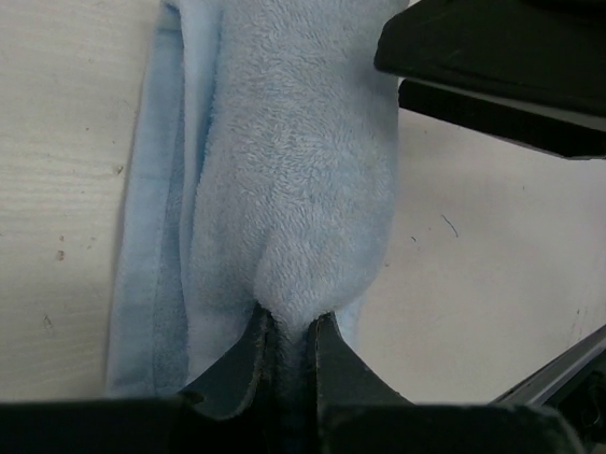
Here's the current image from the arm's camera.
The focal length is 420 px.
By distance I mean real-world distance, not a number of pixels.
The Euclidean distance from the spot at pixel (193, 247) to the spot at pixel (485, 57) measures 109 millimetres.
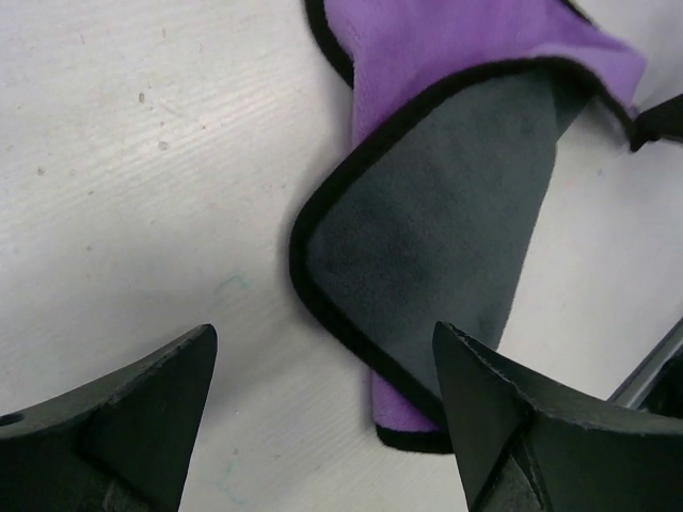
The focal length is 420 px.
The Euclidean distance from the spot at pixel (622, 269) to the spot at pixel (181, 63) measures 321 millimetres.
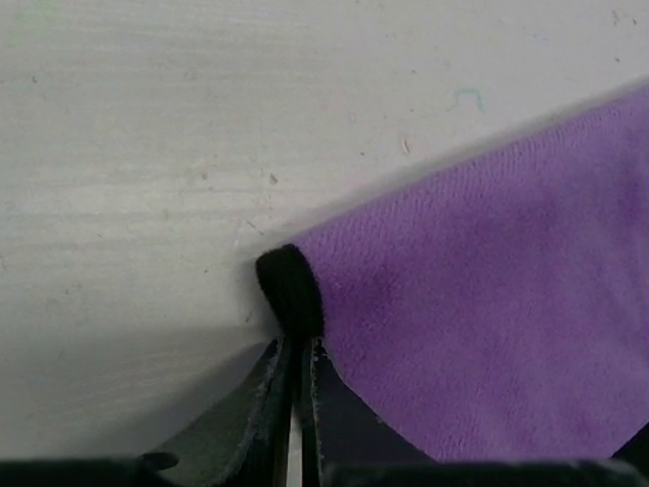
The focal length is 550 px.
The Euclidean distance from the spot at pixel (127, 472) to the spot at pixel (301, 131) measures 140 millimetres.
